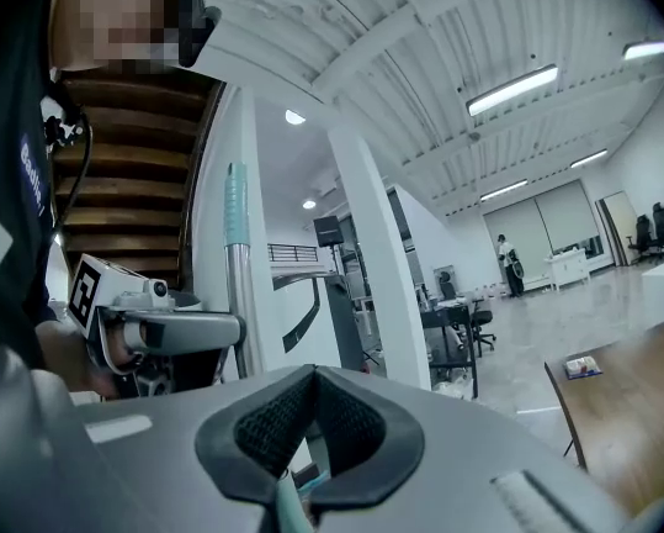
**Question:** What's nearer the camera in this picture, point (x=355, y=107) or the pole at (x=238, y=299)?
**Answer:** The pole at (x=238, y=299) is closest.

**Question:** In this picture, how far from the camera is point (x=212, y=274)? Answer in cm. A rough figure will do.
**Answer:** Approximately 109 cm.

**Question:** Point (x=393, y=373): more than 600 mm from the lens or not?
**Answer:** yes

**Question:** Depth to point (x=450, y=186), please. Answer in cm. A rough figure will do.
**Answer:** Maybe 367 cm.

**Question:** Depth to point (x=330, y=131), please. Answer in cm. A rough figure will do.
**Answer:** Looks like 155 cm.

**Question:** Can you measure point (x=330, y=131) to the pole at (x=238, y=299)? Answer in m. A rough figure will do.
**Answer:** Best guess: 1.91 m.

